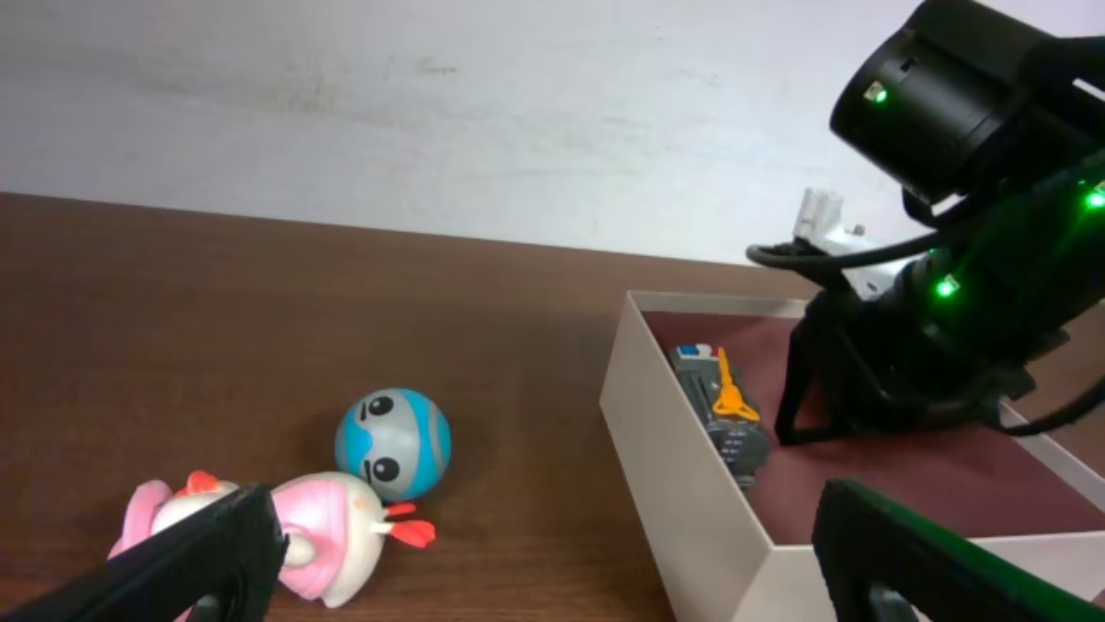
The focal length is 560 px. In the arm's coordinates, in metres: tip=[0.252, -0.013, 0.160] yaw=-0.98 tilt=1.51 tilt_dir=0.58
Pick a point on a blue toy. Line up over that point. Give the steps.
Blue toy: at (392, 448)
Spot straight below the gripper: below the picture
Error right in the picture ≈ -0.059 m
Error up in the picture ≈ 0.137 m
Picture right, in the arm's axes = (cos(yaw), sin(yaw)) = (cos(-0.98), sin(-0.98)) = (0.557, -0.830)
Picture up, in the arm's axes = (-sin(yaw), cos(yaw)) = (0.830, 0.557)
Move = error right * picture right + error up * picture up = -0.059 * (0.557, -0.830) + 0.137 * (0.830, 0.557) = (0.081, 0.125) m
New position = tip + move = (0.252, -0.013) + (0.081, 0.125) = (0.333, 0.112) m
Length of the move = sqrt(0.081^2 + 0.125^2) = 0.149 m
Lined up to begin with (within 0.02 m)? 0.149 >= 0.02, so no
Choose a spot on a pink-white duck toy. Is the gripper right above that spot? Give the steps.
Pink-white duck toy: at (332, 512)
Spot straight below the gripper: below the picture
Error right in the picture ≈ -0.073 m
Error up in the picture ≈ 0.096 m
Picture right, in the arm's axes = (cos(yaw), sin(yaw)) = (cos(-0.98), sin(-0.98)) = (0.557, -0.830)
Picture up, in the arm's axes = (-sin(yaw), cos(yaw)) = (0.830, 0.557)
Move = error right * picture right + error up * picture up = -0.073 * (0.557, -0.830) + 0.096 * (0.830, 0.557) = (0.039, 0.114) m
New position = tip + move = (0.252, -0.013) + (0.039, 0.114) = (0.291, 0.101) m
Length of the move = sqrt(0.039^2 + 0.114^2) = 0.120 m
Lined up (within 0.02 m)? 0.120 >= 0.02, so no
